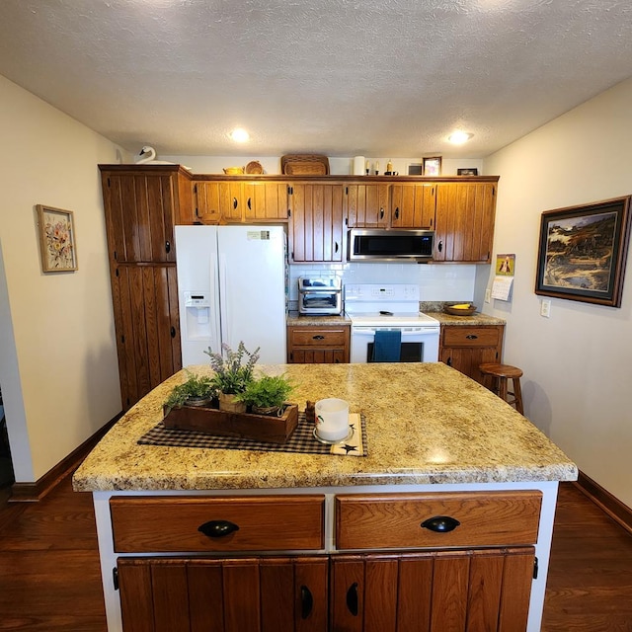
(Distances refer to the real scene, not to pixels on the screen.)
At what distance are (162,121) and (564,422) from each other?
3556 millimetres

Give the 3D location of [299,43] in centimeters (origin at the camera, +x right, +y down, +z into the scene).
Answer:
(-8, -128, 161)

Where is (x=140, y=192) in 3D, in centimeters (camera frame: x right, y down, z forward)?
(-144, -102, 281)

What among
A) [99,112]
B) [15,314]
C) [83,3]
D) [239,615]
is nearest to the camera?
[239,615]

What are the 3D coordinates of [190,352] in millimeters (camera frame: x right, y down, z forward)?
(-1042, 298, 2836)

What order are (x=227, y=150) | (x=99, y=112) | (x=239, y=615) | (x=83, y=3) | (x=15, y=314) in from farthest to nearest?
(x=227, y=150) → (x=99, y=112) → (x=15, y=314) → (x=83, y=3) → (x=239, y=615)

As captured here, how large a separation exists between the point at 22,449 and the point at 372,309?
2.94 m

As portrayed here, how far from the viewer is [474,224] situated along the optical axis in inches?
130

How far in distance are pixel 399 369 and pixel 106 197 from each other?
270 cm

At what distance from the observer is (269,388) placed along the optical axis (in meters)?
1.04

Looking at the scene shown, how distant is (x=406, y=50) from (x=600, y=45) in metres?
0.90

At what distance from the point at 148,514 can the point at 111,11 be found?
6.14 feet

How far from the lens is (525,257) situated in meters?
2.81

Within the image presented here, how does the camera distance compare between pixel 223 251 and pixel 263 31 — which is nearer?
pixel 263 31

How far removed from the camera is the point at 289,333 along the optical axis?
306 centimetres

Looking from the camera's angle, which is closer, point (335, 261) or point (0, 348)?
point (0, 348)

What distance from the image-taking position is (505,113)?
2.35 metres

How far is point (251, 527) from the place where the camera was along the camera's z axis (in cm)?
91

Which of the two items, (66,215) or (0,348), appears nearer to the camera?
(0,348)

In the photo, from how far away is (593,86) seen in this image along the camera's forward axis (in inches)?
77.7

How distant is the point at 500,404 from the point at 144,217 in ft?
9.37

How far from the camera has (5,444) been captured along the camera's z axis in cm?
262

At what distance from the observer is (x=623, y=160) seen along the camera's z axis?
192 centimetres
